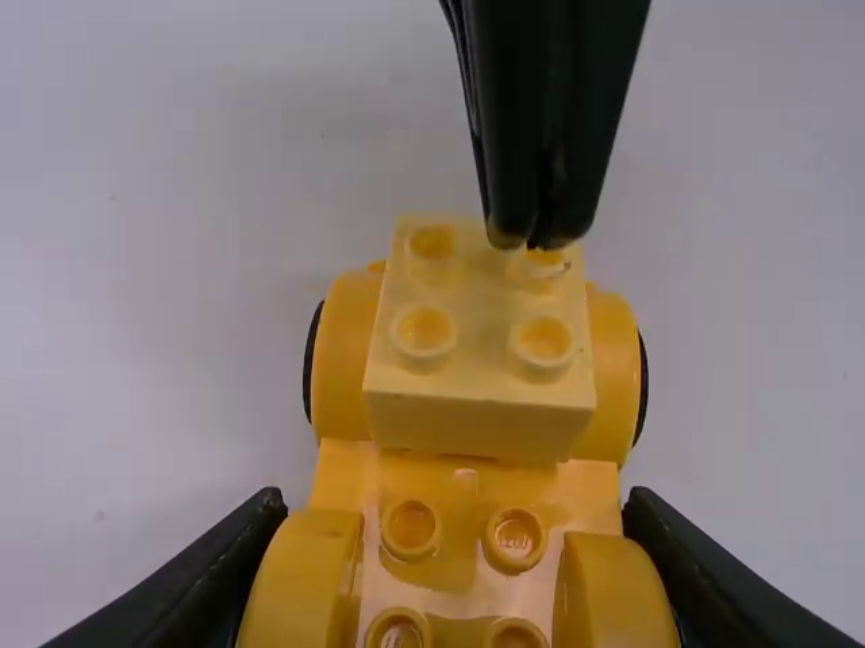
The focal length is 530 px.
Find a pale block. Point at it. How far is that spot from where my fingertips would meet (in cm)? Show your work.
Where the fingertips would meet: at (446, 520), depth: about 9.5 cm
Pale block: at (480, 423), depth: about 7.5 cm
Forward = object depth - fingertip depth = 7.5 - 9.5 = -2.0 cm
Right of the fingertips: about 0.5 cm
Down from the fingertips: about -2.1 cm
Straight-line distance = sqrt(forward^2 + right^2 + down^2) = sqrt((-2.0)^2 + 0.5^2 + (-2.1)^2) = 2.9 cm
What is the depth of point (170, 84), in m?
0.179
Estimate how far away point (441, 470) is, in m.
0.087
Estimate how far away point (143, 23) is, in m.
0.200
